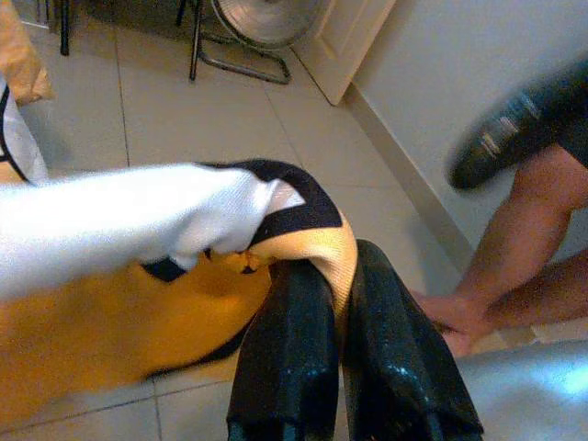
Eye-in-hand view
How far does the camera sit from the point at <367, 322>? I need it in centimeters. Approximately 7 centimeters
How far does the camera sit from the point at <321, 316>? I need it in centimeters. Approximately 7 centimeters
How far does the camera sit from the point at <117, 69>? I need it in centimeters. Approximately 107 centimeters
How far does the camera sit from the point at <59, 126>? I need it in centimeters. Approximately 86 centimeters
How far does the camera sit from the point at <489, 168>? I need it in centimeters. Approximately 12 centimeters
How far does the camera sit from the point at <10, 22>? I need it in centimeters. Approximately 53 centimeters
